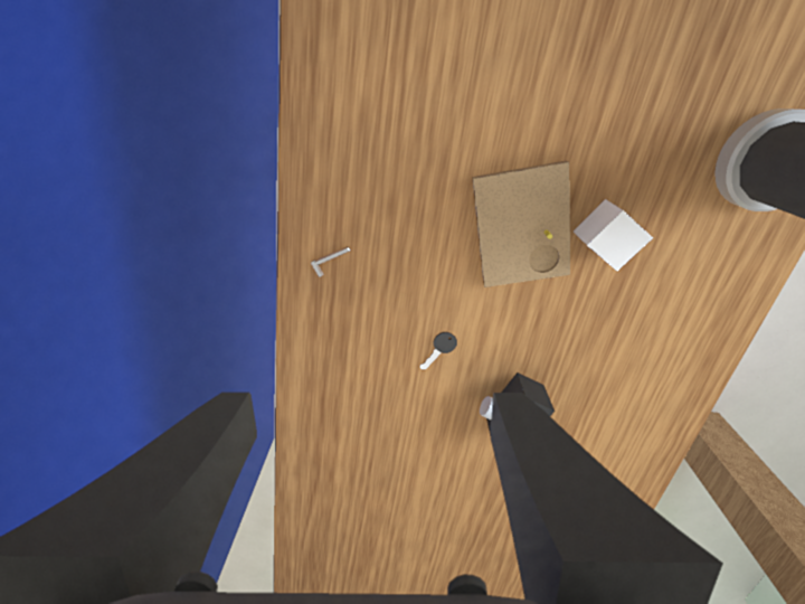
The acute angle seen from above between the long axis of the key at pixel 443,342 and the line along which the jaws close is 62 deg.
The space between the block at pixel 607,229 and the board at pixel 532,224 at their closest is 0.2 inches.
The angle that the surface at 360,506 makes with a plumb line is 90 deg.
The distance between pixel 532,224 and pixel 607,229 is 2.7 inches.
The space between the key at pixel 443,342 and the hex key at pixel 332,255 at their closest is 5.5 inches.
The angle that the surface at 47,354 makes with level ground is 90 deg.
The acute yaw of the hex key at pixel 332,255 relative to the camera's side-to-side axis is 24 deg.
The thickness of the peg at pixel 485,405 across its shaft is 1.0 inches.
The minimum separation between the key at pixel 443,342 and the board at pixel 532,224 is 2.8 inches.
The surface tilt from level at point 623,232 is 0 deg.
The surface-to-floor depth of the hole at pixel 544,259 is 0.2 inches.
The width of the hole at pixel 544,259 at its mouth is 1.2 inches.
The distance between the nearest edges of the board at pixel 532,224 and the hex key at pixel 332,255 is 5.3 inches.
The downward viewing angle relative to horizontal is 63 deg.
